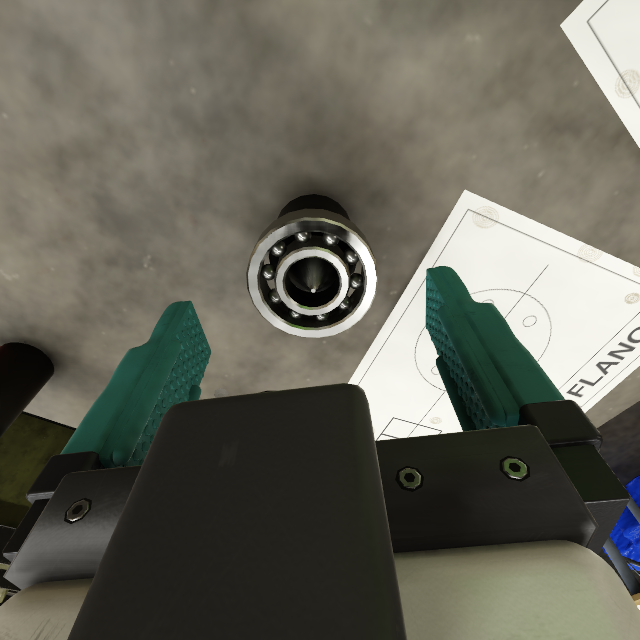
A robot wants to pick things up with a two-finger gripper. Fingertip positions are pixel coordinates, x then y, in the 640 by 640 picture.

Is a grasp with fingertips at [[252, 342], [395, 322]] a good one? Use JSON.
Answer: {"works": false, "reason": "misses"}

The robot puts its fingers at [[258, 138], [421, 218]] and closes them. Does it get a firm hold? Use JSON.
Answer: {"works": false, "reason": "slips"}

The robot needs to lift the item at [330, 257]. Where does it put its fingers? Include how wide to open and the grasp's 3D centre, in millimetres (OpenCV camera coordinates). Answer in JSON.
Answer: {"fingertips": [[233, 258], [391, 260]], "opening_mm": 83, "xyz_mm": [-4, -32, 197]}

